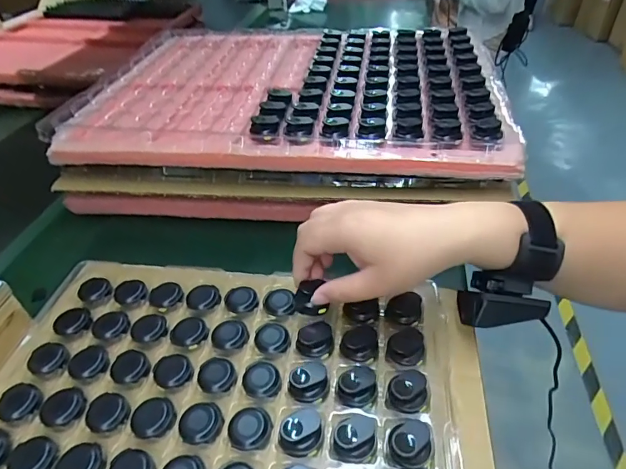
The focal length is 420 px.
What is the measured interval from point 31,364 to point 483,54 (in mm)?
610

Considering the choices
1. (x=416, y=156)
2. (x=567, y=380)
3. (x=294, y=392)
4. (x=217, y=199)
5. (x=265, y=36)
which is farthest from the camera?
(x=567, y=380)

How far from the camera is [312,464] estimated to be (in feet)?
0.904

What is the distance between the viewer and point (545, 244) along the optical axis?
301 mm

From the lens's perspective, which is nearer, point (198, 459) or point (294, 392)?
point (198, 459)

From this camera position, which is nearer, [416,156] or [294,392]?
[294,392]

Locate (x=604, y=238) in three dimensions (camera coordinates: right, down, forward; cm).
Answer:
(22.0, 0.3, 31.7)

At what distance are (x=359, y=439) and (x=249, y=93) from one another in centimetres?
41.9

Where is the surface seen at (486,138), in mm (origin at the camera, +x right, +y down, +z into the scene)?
(166, -92, 401)

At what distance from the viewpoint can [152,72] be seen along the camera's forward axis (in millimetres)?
587

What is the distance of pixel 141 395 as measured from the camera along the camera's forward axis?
320mm

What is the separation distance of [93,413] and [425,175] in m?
0.344

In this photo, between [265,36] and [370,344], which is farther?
[265,36]

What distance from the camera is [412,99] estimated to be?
462 mm

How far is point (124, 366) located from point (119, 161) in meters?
0.221

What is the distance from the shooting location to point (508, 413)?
1047 millimetres

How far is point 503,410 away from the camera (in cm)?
105.5

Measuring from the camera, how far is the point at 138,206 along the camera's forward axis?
0.493 m

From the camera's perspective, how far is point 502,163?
39.1 cm

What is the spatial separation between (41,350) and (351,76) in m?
0.435

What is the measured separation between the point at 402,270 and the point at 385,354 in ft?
0.249

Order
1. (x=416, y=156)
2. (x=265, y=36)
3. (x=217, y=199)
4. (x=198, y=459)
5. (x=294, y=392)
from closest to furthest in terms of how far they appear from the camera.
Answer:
1. (x=198, y=459)
2. (x=294, y=392)
3. (x=416, y=156)
4. (x=217, y=199)
5. (x=265, y=36)

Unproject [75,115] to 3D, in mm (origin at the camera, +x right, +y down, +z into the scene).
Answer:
(-281, -141, 498)
